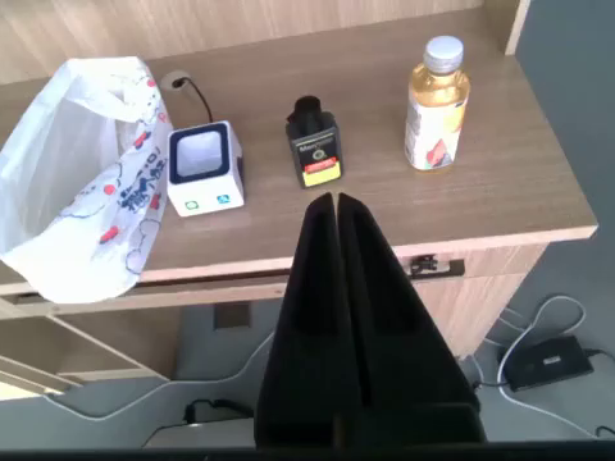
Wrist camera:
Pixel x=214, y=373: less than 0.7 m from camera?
no
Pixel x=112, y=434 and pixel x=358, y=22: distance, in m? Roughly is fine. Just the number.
1.18
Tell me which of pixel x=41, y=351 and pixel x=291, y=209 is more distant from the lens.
pixel x=41, y=351
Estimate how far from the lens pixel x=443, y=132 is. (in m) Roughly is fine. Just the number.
0.49
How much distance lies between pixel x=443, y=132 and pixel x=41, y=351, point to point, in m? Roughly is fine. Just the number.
1.10
